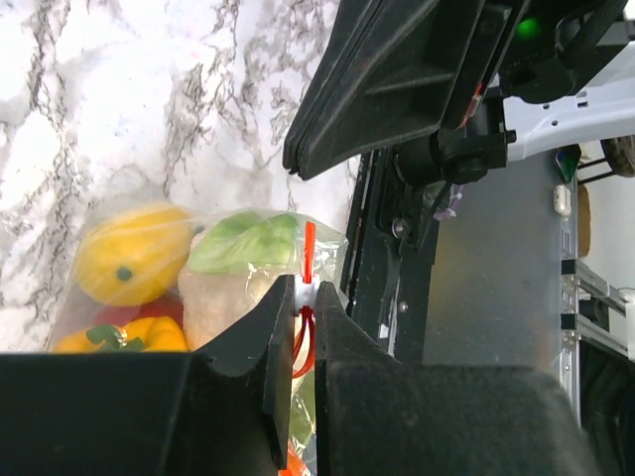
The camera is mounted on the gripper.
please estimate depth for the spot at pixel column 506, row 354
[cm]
60.4 cm.
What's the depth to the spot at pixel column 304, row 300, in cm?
11.7 cm.
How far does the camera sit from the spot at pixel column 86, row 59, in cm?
30.7 cm.
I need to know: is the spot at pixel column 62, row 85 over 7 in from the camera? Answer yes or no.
Yes.
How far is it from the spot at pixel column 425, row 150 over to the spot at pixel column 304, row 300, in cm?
38.5 cm.
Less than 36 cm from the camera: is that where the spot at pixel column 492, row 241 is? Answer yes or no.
No.
